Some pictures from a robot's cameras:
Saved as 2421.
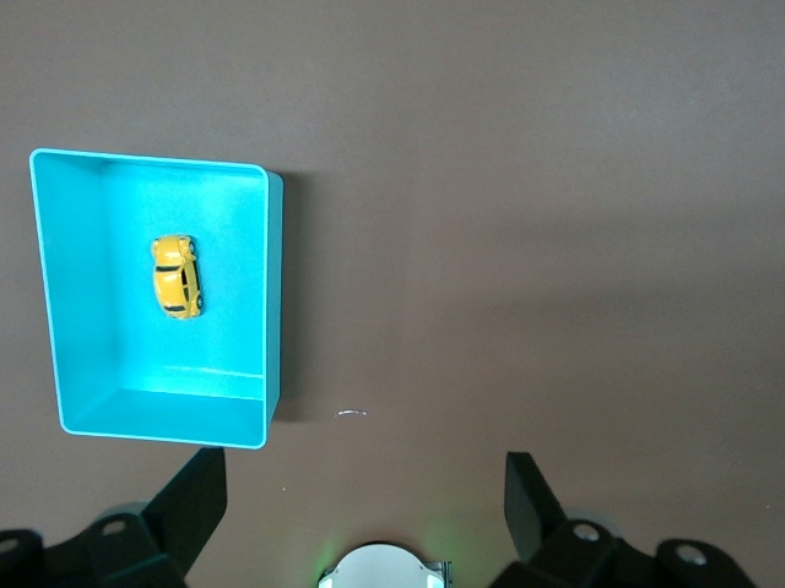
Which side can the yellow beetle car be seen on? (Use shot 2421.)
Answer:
left
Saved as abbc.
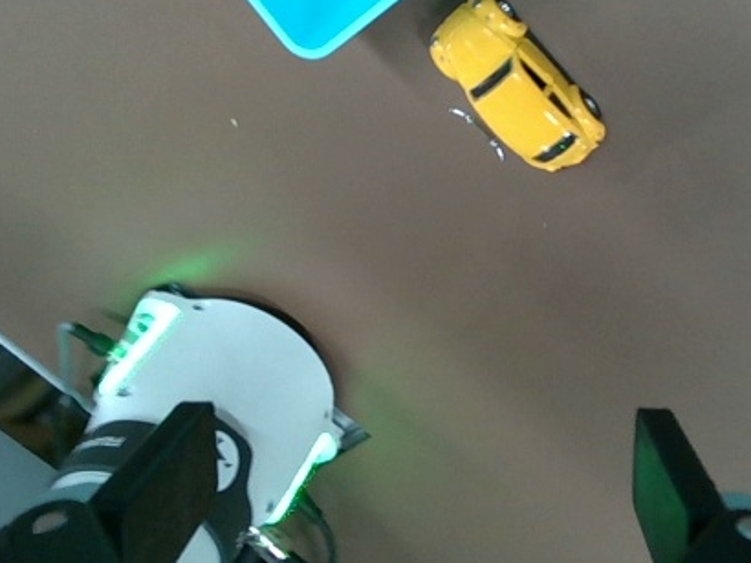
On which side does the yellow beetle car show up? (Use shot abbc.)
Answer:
right
